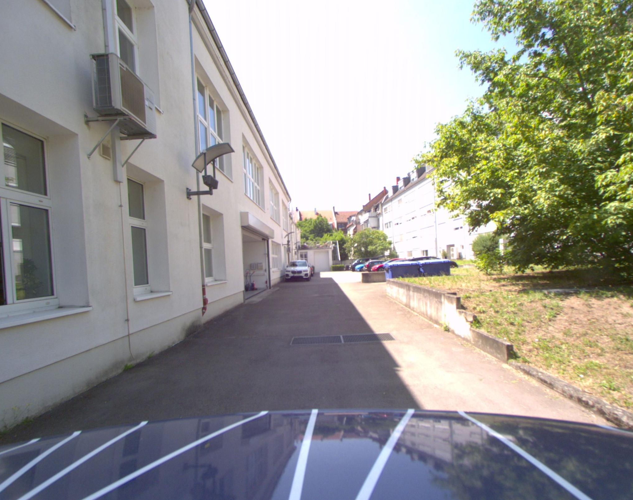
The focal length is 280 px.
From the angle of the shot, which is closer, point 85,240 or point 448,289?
point 85,240

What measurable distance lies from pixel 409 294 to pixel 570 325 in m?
4.17

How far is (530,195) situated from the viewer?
19.6 ft

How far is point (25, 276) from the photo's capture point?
3631 millimetres

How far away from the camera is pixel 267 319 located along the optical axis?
28.5 ft

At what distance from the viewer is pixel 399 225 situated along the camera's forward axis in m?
50.8

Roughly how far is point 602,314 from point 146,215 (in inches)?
320

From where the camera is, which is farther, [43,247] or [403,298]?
[403,298]

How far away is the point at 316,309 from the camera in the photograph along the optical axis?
973cm

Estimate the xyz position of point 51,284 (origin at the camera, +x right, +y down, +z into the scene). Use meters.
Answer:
(-3.41, 0.46, 3.63)

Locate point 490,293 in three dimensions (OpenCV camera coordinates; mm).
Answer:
(3988, 1008, 6449)

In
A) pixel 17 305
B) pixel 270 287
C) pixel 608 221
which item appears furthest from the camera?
pixel 270 287

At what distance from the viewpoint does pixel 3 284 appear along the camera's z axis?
10.4 ft

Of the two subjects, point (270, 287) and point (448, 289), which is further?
point (270, 287)

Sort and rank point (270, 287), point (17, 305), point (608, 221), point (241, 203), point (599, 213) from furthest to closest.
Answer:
point (270, 287) → point (241, 203) → point (599, 213) → point (608, 221) → point (17, 305)

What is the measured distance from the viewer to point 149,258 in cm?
568

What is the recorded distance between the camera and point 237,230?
11385mm

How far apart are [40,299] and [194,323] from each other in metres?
3.36

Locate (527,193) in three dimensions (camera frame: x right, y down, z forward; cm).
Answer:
(478, -127, 652)

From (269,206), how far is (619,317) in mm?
18680

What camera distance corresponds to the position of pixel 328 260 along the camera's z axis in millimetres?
48085

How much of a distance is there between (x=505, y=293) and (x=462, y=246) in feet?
96.1

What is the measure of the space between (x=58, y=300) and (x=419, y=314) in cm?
725
